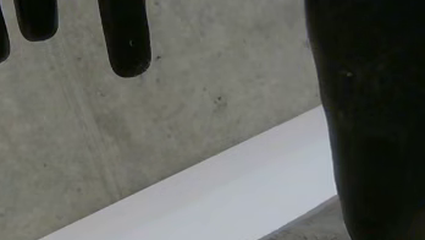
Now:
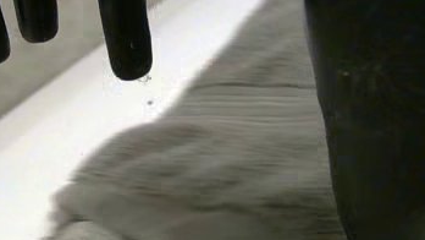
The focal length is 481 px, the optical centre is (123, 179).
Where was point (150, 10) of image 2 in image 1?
hidden
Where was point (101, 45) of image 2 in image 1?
[284, 123]
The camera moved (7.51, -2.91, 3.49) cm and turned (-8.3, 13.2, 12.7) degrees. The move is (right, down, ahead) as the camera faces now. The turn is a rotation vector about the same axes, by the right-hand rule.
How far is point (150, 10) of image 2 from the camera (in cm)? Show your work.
In image 1: hidden, so can't triangulate
Depth ≈ 80.5 cm
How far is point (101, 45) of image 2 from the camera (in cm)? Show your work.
In image 1: (284, 123)
Lens distortion: small
Corrected for the turn = (284, 123) rotated by (8.3, -13.2, -12.7) degrees = (148, 33)
Shift in x = 148 − 101 = 47 px
Pixels from centre = 148 − 123 = 25 px
Depth = (focal length × move right − pixels from centre × move ahead) / shift = (481 × 7.51 − 25 × 3.49) / 47 = (3612.31 − 87.25) / 47 = 3525.06 / 47 = 75.0 cm
